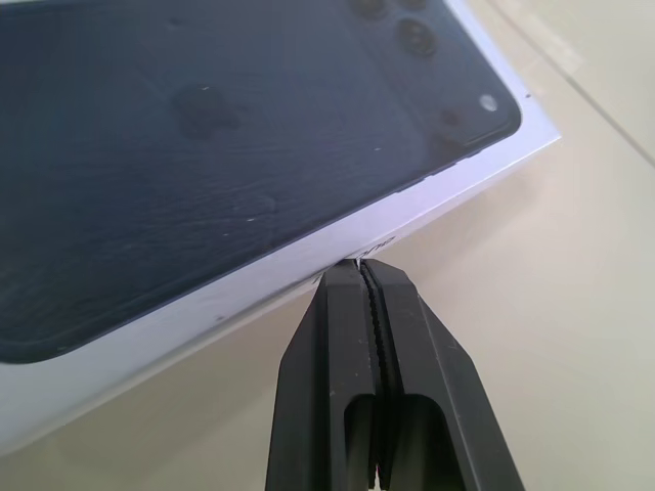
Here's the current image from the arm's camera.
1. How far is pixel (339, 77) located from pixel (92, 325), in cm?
around 9.0 centimeters
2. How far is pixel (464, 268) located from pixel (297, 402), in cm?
around 10.3 centimeters
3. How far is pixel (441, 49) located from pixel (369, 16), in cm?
around 2.6 centimeters
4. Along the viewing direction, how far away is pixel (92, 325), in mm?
around 78 millimeters
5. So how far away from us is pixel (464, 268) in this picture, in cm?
around 14.6 centimeters
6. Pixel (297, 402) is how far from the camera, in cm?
around 6.0 centimeters
